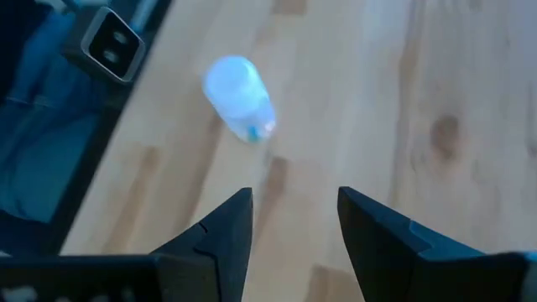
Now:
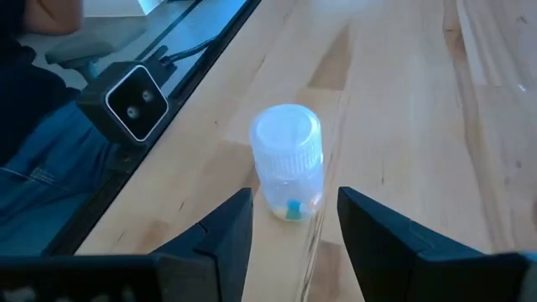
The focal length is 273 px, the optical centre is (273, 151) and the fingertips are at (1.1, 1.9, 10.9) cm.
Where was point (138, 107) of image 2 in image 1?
[114, 50]
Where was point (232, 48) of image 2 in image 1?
out of view
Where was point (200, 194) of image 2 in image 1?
[183, 124]
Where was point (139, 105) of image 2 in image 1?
[115, 47]
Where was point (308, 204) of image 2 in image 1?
[263, 130]
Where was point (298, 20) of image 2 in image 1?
out of view
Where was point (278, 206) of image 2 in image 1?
[241, 134]
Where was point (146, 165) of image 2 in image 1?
[133, 101]
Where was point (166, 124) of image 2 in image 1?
[142, 59]
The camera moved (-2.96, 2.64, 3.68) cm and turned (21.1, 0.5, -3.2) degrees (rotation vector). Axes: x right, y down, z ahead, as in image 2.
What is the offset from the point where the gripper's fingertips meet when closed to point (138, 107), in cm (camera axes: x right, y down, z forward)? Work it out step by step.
Same point in image 1: (114, 50)
Lens distortion: small
Without the rotation = (114, 50) rotated by (-21.1, -0.5, 3.2) degrees = (124, 146)
Disparity in y = 146 − 107 = 39 px
Pixels from centre = 146 − 151 = -5 px
Depth = (focal length × move down − pixels from centre × move ahead) ÷ disparity = (273 × 2.64 − (-5) × 3.68) ÷ 39 = (720.72 − (-18.4)) ÷ 39 = 739.12 ÷ 39 = 19.0 cm
Right of the camera ≈ -9.6 cm
Down from the camera ≈ -3.0 cm
Offset = (right, down, depth) − fingertips = (-9.6, -3.0, 19.0) − (1.1, 1.9, 10.9) = (-10.7, -4.9, 8.1) cm
Between the fingers? no
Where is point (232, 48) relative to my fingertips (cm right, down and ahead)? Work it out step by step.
Same point in image 1: out of view, so can't triangulate
Depth ≈ 29.4 cm
Right of the camera = (x − centre x) × depth ÷ focal length = (232 − 273) × 29.4 ÷ 273 = -4.4 cm
Down from the camera = (y − centre y) × depth ÷ focal length = (48 − 151) × 29.4 ÷ 273 = -11.1 cm
Offset = (right, down, depth) − fingertips = (-4.4, -11.1, 29.4) − (1.1, 1.9, 10.9) = (-5.5, -13.0, 18.5) cm
Between the fingers? no
